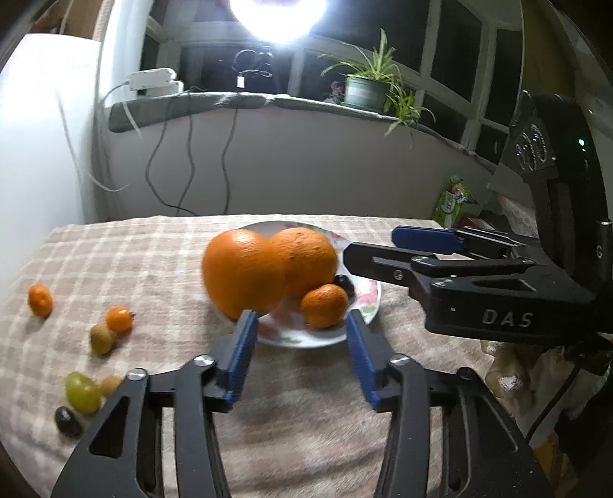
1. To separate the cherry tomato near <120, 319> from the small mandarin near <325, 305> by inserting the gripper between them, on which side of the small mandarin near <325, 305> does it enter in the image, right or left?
left
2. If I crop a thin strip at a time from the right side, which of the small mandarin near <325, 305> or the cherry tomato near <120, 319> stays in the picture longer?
the cherry tomato
